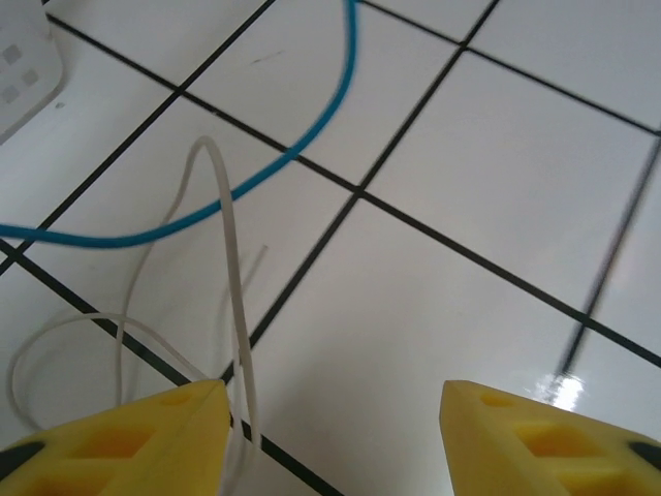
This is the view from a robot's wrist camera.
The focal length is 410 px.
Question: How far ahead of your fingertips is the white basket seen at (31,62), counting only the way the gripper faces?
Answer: About 111 mm, forward only.

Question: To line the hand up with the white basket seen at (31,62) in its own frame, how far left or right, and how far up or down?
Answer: Move the gripper 123 mm left and 68 mm up.

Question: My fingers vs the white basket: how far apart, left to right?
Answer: I'd say 123 mm left.

